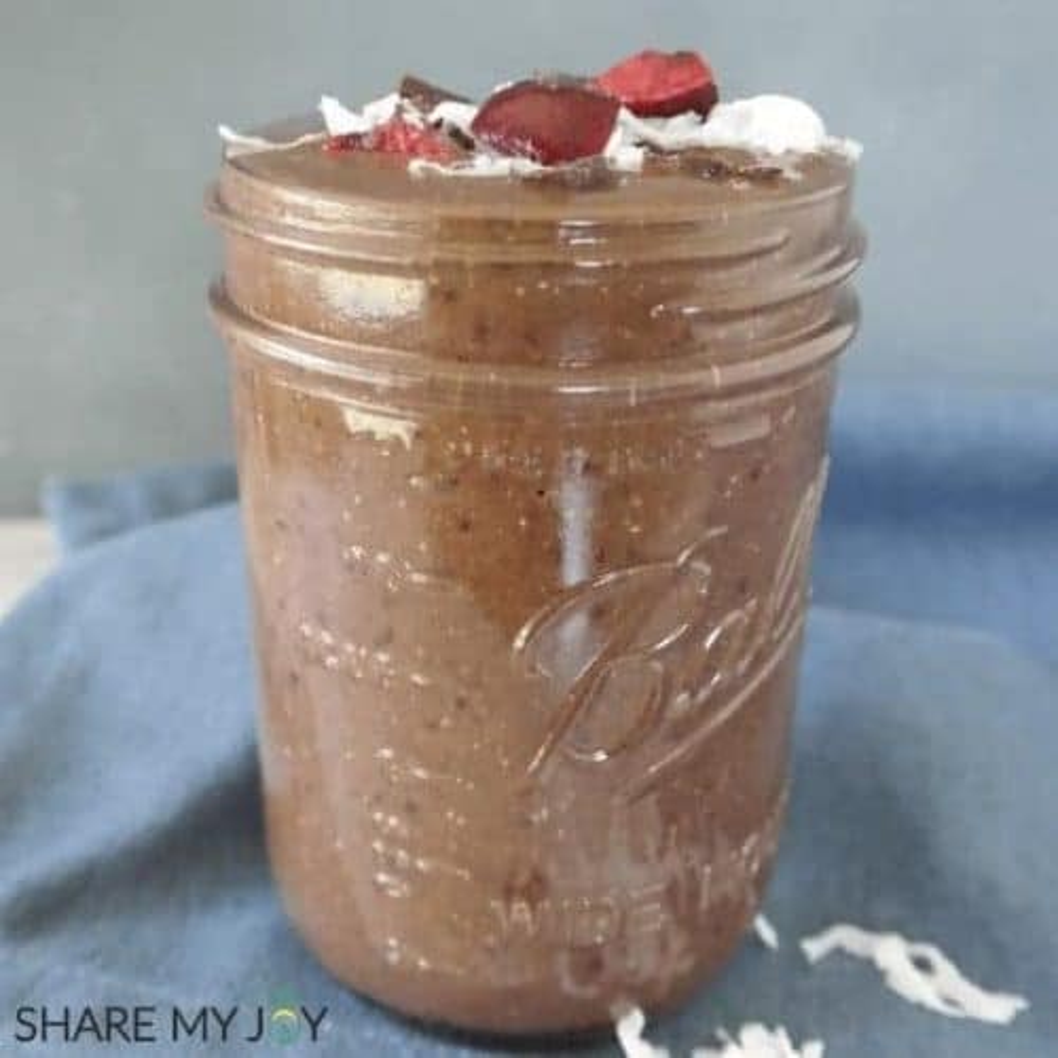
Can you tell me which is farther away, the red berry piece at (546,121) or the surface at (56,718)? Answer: Of the pair the red berry piece at (546,121) and the surface at (56,718), the one farther out is the surface at (56,718).
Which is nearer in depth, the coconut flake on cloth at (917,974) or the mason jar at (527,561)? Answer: Of the coconut flake on cloth at (917,974) and the mason jar at (527,561), the shallower in depth is the mason jar.
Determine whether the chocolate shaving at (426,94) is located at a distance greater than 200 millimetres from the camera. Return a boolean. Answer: True
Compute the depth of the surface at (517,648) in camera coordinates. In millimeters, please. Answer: The depth of the surface at (517,648) is 319 millimetres.
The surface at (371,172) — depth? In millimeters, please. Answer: The z-distance from the camera to the surface at (371,172) is 313 millimetres.
